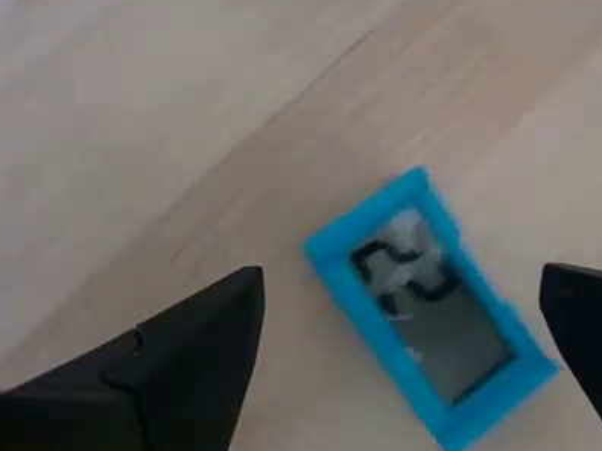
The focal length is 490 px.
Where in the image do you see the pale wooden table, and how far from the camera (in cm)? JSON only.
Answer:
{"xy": [63, 148], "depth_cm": 12.9}

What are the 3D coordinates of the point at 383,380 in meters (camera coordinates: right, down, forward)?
(0.022, 0.041, 0.130)

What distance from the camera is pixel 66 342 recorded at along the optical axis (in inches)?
5.06

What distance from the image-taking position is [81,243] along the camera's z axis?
0.423ft

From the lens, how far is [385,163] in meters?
0.131

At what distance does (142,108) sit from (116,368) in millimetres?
81

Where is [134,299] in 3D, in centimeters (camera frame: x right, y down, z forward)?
(-4.1, 1.8, 12.9)

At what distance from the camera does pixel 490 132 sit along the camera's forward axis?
131 millimetres

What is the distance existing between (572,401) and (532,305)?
2.9 cm

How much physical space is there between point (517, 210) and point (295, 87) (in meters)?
0.070

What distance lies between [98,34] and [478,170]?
0.105 meters

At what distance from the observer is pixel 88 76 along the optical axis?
0.129 metres

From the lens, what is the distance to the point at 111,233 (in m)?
0.129

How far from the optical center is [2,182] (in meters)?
0.129

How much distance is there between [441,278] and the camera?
0.385 feet
